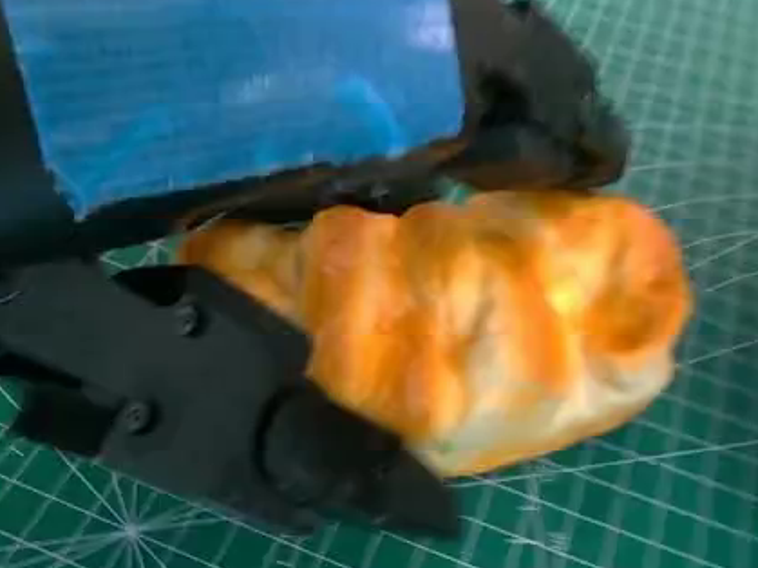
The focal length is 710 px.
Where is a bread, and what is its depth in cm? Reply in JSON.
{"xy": [500, 326], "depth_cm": 14.3}
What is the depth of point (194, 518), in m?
0.15
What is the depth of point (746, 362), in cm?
18.7
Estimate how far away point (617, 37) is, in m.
0.27
